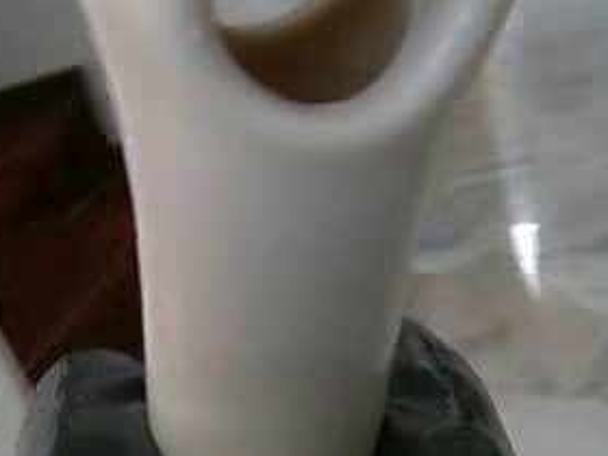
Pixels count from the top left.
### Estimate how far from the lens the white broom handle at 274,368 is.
6.6 centimeters

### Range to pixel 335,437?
7.1 centimeters

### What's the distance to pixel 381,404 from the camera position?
7.6 centimeters

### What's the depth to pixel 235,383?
6.6 centimeters

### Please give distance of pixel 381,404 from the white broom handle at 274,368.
1.4 centimeters

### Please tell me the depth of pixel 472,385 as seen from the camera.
9.0 centimeters

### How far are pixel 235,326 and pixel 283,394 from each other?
0.7 centimeters

